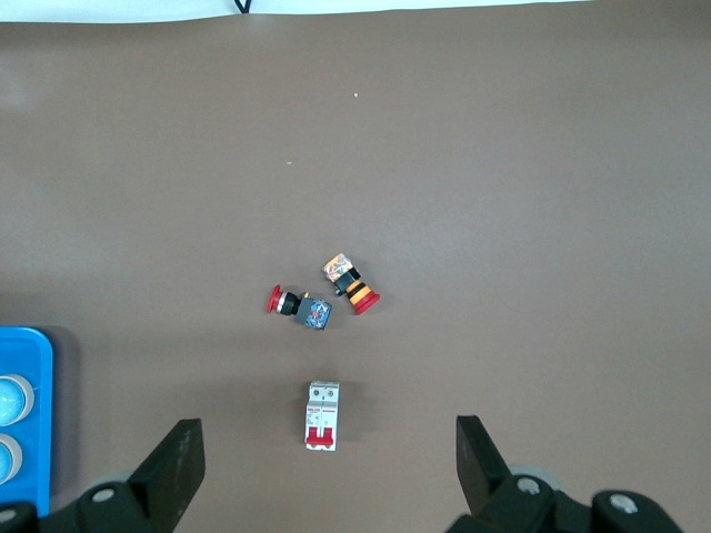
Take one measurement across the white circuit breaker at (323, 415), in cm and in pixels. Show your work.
Physical size ~ 3.5 cm
Edge pixels: (307, 415), (337, 416)
Apparent size = sqrt((337 - 307)**2 + (416 - 415)**2) = 30 px
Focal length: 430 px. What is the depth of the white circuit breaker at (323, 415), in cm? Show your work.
Depth = focal length * physical size / apparent size = 430 * 3.5 / 30 = 50.2 cm
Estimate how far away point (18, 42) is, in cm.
57.7
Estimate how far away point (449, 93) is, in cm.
57.6
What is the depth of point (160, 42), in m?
0.58
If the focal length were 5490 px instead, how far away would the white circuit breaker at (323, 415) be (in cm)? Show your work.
Depth = focal length * physical size / apparent size = 5490 * 3.5 / 30 = 640.5 cm
